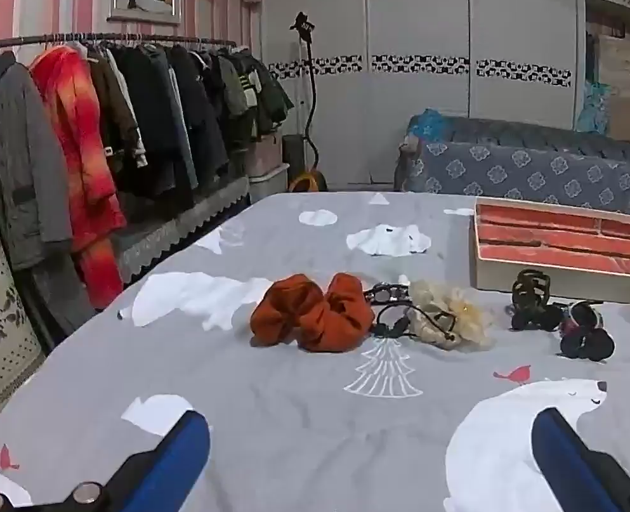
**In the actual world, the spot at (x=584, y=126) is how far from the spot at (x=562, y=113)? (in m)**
0.24 metres

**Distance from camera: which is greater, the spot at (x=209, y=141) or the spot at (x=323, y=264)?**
the spot at (x=209, y=141)

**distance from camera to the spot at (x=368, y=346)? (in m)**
0.30 metres

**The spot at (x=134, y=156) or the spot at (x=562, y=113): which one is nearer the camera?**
the spot at (x=134, y=156)

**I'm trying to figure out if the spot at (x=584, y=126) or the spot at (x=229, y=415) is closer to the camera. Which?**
the spot at (x=229, y=415)

